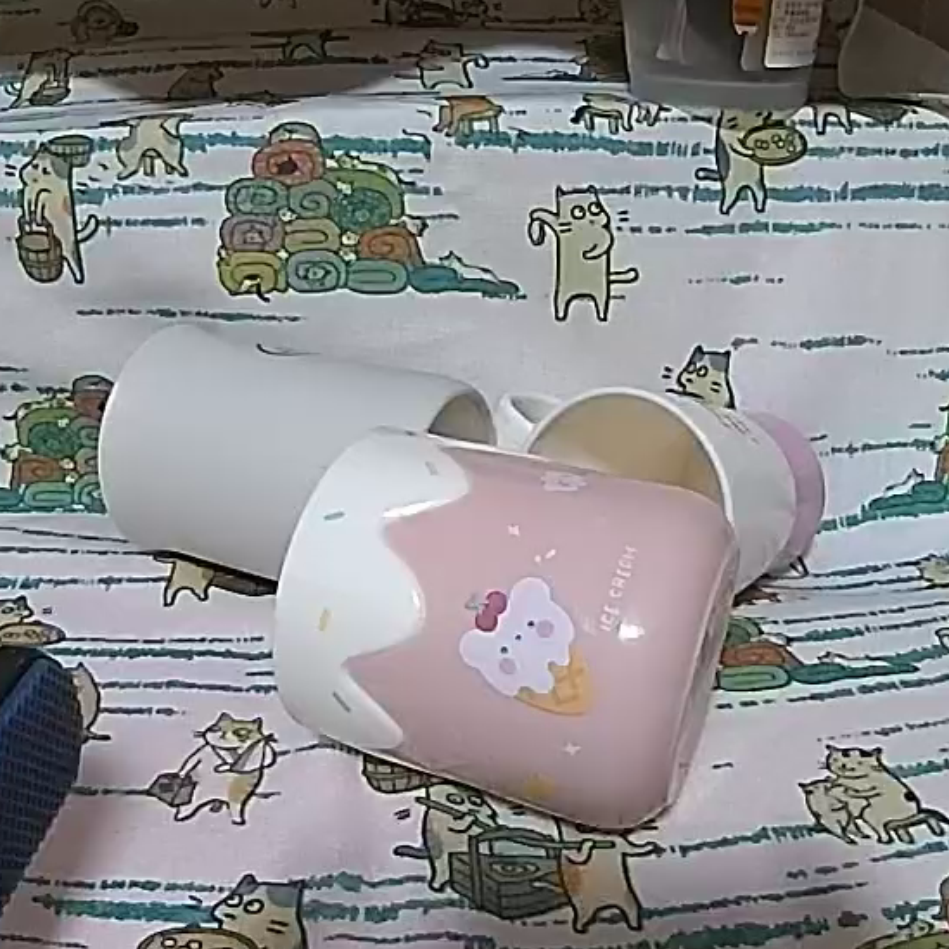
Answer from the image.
In image terms, which way, right or left, should the gripper shift to go from the white cup at 196,391 over to the pink cup at 512,626? Answer in JSON. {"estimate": "right"}
In a frame centered on the pink cup at 512,626 with image x pointing right, is the x coordinate of the white cup at 196,391 negative or positive? Answer in JSON. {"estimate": "negative"}
